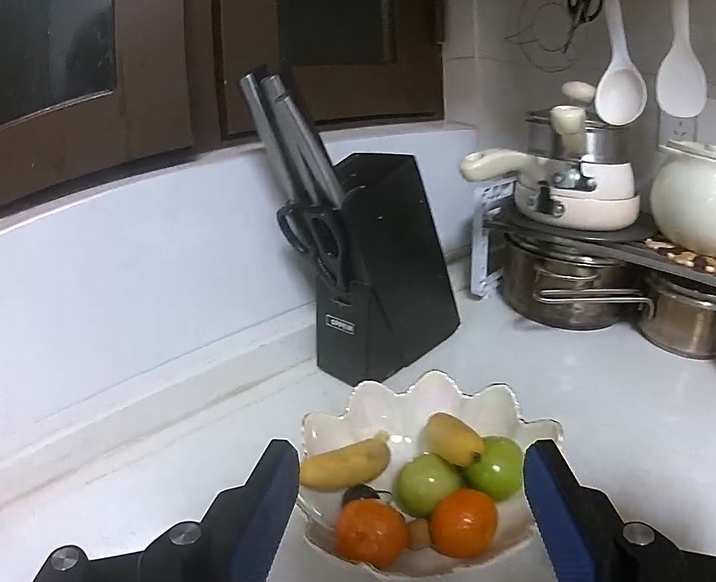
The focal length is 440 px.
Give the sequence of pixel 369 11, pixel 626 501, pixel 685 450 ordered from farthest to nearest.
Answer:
pixel 369 11, pixel 685 450, pixel 626 501

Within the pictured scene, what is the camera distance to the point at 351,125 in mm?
575

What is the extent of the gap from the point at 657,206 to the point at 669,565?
1.736 feet

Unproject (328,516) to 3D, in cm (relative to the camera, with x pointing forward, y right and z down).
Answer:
(28.1, -2.4, 15.5)

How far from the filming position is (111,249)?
0.371m

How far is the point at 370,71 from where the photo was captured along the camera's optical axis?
0.565 meters

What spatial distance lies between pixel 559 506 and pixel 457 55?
67.6 cm

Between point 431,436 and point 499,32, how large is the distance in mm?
596

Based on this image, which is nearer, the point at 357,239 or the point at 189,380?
the point at 357,239

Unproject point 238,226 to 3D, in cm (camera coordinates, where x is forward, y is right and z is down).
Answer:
(44.7, -12.4, -6.8)

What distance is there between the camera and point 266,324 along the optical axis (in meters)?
0.500

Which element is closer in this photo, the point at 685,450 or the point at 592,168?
the point at 685,450

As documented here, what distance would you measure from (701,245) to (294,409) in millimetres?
505

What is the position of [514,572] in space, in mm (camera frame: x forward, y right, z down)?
(247, 104, 193)

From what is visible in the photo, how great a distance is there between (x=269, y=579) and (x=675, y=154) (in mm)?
592

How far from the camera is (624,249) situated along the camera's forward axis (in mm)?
458

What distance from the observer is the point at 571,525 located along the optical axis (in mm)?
72

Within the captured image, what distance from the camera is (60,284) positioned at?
34.6cm

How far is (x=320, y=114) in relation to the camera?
1.775 ft

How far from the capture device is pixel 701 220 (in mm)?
393

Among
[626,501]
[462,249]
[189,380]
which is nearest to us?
[626,501]

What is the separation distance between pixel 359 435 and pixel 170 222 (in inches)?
10.48

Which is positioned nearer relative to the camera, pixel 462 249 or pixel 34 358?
pixel 34 358
